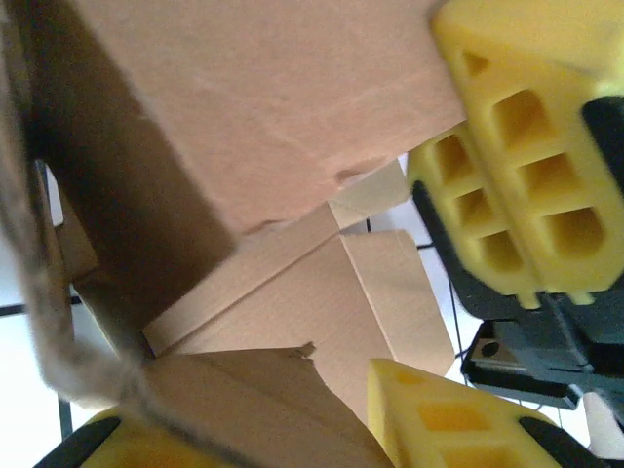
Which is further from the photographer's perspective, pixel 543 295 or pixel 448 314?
pixel 448 314

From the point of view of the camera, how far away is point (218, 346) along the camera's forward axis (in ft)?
0.65

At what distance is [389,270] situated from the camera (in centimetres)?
28.9

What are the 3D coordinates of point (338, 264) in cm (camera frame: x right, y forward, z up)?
(1.9, 25.8, -1.9)

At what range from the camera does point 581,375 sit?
3.43 inches

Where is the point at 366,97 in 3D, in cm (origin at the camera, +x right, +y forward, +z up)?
(0.9, 6.3, 2.3)

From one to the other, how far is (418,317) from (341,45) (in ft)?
0.89

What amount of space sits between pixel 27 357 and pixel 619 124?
0.19 m

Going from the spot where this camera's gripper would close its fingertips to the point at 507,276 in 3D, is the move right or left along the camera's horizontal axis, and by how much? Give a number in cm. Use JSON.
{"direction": "right", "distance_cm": 4.4}

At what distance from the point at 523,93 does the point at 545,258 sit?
0.03 metres

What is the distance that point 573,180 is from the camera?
7.1 cm

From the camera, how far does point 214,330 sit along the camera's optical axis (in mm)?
198

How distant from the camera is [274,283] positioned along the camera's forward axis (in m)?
0.23

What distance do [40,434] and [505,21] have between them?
0.20 metres

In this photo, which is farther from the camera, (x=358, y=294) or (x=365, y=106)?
(x=358, y=294)

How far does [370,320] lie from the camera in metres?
0.27

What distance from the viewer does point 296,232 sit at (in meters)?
0.24

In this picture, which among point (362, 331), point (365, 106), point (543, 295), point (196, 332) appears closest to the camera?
point (365, 106)

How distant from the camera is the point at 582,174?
0.223ft

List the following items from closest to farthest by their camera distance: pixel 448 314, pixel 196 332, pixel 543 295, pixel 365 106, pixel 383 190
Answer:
pixel 365 106 < pixel 543 295 < pixel 196 332 < pixel 383 190 < pixel 448 314

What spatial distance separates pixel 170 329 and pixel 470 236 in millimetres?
146

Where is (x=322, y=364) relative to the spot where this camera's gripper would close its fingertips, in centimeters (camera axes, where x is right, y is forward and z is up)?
(0.6, 14.3, -4.4)

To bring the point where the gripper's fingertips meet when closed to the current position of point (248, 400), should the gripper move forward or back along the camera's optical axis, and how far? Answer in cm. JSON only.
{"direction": "back", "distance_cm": 2.2}

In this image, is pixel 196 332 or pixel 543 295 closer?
pixel 543 295

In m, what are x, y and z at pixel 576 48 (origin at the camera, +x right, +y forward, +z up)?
(0.044, 0.064, 0.031)

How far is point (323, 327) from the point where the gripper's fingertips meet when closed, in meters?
0.15

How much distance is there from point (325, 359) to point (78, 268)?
0.15 m
